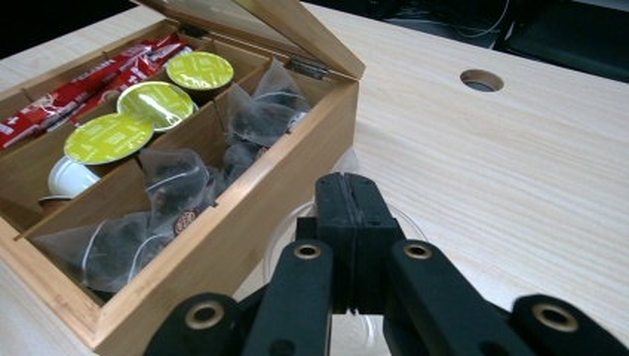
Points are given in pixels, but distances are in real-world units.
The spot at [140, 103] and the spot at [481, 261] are 27.9 centimeters apart.
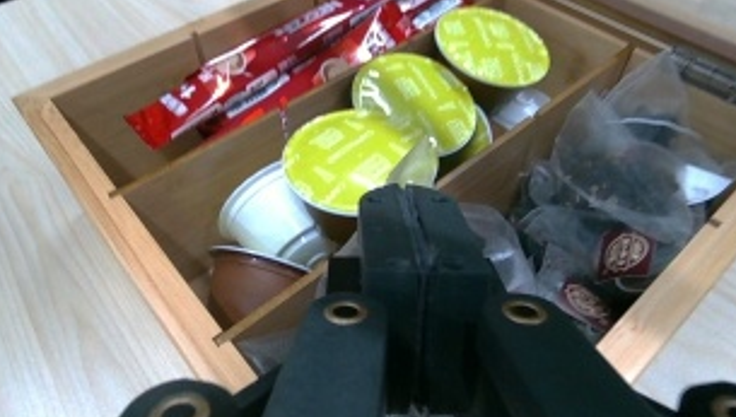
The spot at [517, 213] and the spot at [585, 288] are 5.0 centimeters apart.
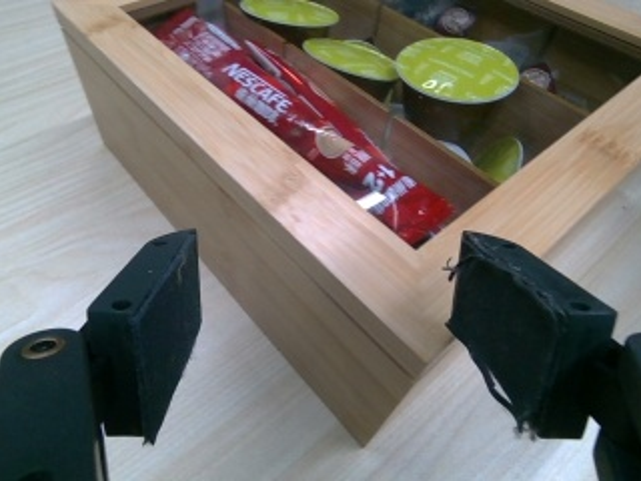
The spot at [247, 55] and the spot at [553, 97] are 13.9 centimeters apart.
